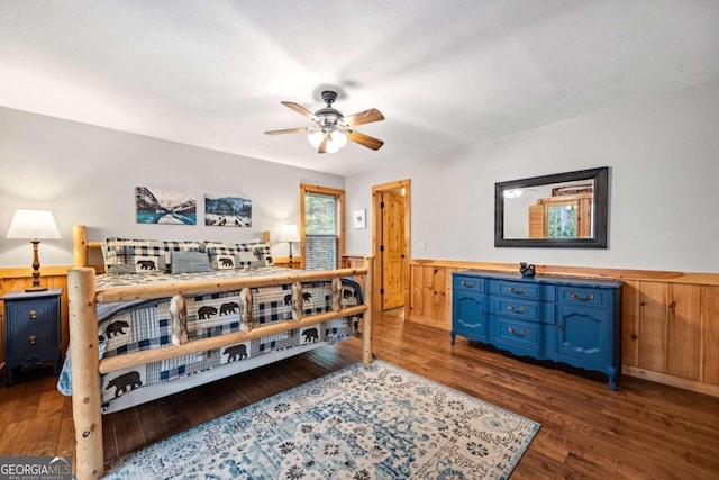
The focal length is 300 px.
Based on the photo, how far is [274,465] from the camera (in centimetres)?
159

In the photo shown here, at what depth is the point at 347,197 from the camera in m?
5.40

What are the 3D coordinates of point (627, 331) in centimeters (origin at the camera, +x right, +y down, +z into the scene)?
(235, 80, 267)

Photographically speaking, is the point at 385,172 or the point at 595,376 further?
the point at 385,172

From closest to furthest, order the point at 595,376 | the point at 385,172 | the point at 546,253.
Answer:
the point at 595,376 < the point at 546,253 < the point at 385,172

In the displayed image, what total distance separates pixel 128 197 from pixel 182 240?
712 millimetres

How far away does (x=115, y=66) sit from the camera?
206 centimetres

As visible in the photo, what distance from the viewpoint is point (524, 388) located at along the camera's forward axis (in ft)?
7.96

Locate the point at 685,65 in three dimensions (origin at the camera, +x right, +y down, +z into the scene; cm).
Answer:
(222, -119, 207)

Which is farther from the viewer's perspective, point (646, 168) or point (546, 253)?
point (546, 253)

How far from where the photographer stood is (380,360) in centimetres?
296

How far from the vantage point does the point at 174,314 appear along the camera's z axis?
1.74 meters

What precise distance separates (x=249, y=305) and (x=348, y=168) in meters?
3.26

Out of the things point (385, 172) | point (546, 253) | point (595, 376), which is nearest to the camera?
point (595, 376)

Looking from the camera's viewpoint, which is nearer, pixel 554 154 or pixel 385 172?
pixel 554 154

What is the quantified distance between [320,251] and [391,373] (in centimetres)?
287

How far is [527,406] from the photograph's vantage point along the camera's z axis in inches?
85.1

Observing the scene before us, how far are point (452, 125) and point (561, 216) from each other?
143cm

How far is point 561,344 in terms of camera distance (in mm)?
2670

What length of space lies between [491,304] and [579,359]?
0.82 m

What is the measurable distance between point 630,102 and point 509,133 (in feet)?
3.28

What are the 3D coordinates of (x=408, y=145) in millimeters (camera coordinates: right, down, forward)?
(607, -1171, 3775)

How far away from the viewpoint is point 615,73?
215 centimetres
